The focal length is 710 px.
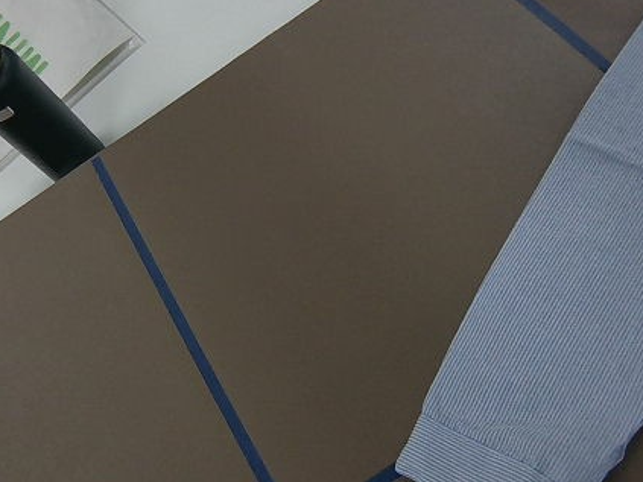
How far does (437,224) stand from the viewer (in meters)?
0.57

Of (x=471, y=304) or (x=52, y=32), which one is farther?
(x=52, y=32)

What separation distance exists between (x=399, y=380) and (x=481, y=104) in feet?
0.79

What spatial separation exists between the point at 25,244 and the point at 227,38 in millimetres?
350

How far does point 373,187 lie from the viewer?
59.2 cm

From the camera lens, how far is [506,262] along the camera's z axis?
539 mm

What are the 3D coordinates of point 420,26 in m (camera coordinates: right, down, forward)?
(0.088, -0.193, 0.648)

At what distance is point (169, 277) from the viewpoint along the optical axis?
60.3cm

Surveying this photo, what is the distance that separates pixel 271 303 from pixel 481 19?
1.022ft

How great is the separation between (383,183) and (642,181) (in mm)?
191

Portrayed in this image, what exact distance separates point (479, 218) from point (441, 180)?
0.149 ft

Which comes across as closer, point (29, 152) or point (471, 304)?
point (471, 304)

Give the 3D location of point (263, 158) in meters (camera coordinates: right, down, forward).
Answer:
(-0.052, -0.073, 0.630)

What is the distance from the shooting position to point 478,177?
57.4 centimetres

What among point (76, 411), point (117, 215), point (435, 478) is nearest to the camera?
point (435, 478)

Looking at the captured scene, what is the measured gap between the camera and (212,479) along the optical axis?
524 millimetres

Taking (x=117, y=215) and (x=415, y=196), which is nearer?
(x=415, y=196)

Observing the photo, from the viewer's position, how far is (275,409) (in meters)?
0.54

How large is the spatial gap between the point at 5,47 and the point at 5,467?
38.7 centimetres

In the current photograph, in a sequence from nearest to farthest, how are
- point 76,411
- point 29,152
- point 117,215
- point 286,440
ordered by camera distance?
point 286,440 < point 76,411 < point 117,215 < point 29,152

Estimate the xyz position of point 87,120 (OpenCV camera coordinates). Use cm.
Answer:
(-28.3, -14.6, 83.8)

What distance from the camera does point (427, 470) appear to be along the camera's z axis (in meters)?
0.49

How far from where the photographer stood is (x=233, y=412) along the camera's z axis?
0.54 m
